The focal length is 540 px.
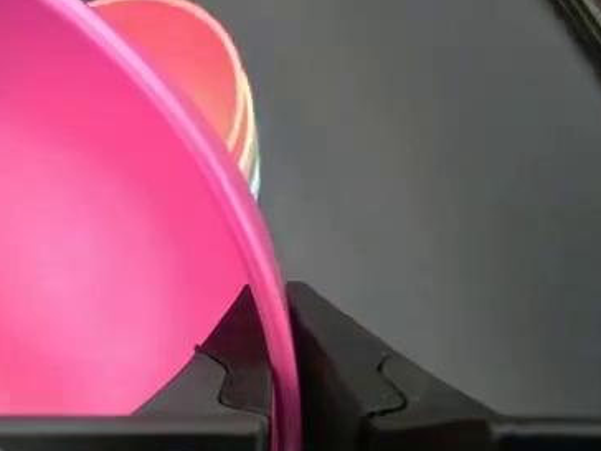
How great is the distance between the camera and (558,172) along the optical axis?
476 mm

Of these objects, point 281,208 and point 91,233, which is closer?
point 91,233

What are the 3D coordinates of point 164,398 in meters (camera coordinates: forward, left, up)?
(0.061, 0.016, -0.020)

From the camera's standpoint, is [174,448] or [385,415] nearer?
[174,448]

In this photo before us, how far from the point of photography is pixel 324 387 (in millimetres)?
75

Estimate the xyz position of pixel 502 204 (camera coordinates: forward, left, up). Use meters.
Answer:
(0.467, -0.163, 0.018)

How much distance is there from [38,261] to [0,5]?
67 mm

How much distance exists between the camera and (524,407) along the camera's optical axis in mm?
414

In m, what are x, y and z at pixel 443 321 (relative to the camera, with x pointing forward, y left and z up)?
(0.432, -0.107, -0.073)

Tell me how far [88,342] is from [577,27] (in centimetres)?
51.7

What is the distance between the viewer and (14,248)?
0.452ft

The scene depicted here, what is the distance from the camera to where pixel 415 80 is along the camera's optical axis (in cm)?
49.3

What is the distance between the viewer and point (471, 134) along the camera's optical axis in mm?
482

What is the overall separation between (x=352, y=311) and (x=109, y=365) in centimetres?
30.9

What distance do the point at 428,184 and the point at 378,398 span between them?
1.375 feet

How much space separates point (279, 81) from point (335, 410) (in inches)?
17.55

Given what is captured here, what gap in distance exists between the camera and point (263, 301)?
0.081 metres

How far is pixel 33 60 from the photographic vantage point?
111mm

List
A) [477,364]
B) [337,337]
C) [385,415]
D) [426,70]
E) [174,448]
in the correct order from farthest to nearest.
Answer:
[426,70]
[477,364]
[337,337]
[385,415]
[174,448]

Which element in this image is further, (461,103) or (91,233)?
(461,103)

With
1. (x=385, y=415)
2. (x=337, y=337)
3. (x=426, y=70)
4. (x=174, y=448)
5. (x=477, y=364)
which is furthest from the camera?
(x=426, y=70)

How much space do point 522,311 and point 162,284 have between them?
14.61 inches

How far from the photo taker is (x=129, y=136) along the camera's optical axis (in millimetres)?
118
